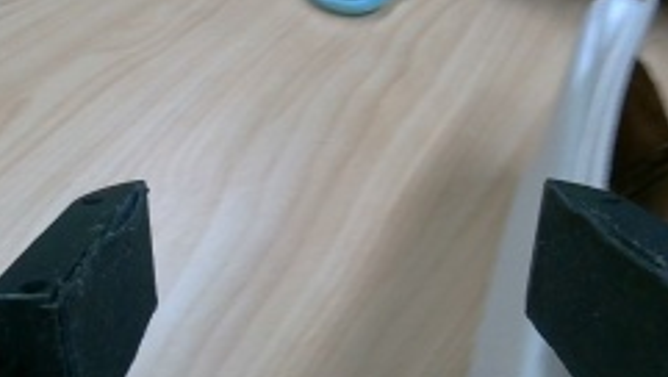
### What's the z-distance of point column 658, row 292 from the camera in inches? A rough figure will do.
roughly 3 inches

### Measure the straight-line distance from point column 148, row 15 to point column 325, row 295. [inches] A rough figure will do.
roughly 7 inches

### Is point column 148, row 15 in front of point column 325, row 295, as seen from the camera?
nope

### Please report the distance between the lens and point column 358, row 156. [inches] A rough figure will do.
roughly 11 inches

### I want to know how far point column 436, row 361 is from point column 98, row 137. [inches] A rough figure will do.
roughly 7 inches

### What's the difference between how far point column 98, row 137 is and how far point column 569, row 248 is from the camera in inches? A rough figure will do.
roughly 7 inches

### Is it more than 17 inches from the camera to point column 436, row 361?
nope

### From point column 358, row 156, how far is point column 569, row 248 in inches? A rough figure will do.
roughly 7 inches

